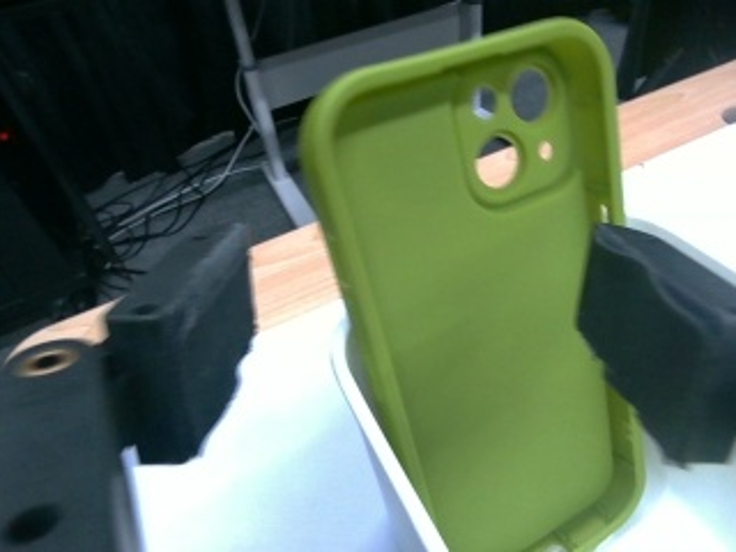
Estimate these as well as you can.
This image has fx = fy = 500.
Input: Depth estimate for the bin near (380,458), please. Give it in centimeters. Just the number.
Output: 9.7
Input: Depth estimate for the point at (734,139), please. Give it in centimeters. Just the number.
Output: 33.3
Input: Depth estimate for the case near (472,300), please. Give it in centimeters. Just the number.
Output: 12.7
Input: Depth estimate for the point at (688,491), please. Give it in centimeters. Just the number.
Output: 17.0
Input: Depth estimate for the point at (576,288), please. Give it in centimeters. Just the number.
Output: 13.8
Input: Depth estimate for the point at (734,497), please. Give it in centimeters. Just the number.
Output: 16.4
